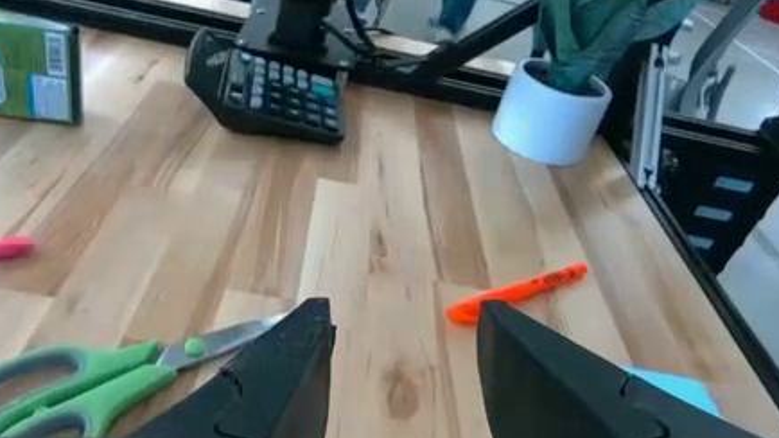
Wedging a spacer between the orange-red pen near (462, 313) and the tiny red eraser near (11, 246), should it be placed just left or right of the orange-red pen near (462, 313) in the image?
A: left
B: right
A: left

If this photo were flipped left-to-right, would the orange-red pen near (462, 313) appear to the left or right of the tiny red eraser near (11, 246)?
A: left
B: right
A: left

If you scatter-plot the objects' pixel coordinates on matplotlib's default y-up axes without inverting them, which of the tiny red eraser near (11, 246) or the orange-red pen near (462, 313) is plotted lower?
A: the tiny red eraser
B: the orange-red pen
A: the tiny red eraser

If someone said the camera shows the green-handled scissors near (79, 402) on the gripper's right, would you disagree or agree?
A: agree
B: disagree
B: disagree

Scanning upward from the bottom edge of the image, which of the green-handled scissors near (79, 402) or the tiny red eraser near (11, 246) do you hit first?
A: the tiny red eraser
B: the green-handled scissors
B: the green-handled scissors

